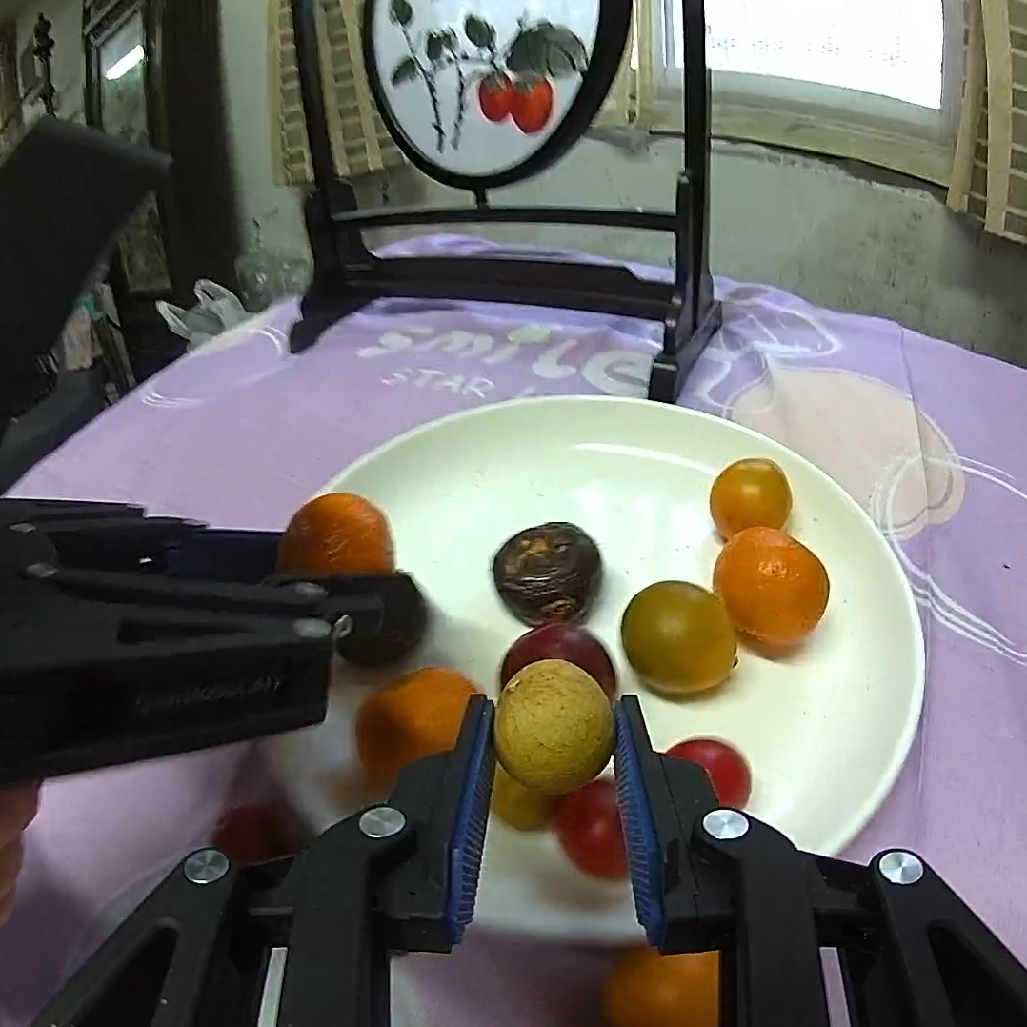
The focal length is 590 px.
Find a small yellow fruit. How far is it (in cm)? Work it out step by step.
Location: (553, 721)
Opposite edges: (554, 660), (554, 796)
Span in the image = 796 - 660 = 136 px
Physical span ≈ 2.7 cm
Depth = focal length · physical span / span in the image = 590 · 2.7 / 136 = 11.7 cm
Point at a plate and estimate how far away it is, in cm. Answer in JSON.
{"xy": [824, 721], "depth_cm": 19.1}
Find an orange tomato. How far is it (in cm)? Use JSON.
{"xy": [659, 1000], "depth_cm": 11.3}
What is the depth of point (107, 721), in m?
0.064
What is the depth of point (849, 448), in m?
0.301
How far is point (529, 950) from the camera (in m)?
0.148
